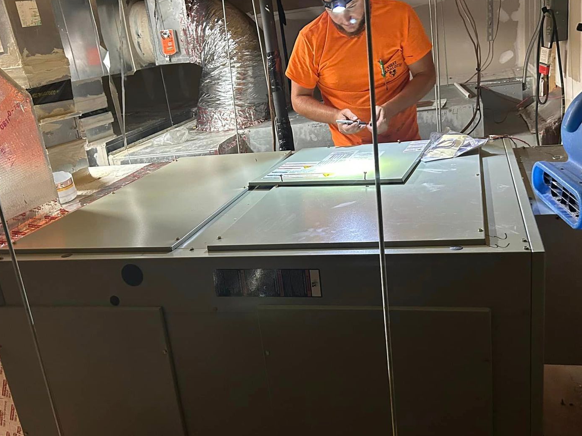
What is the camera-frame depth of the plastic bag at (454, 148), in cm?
147.1
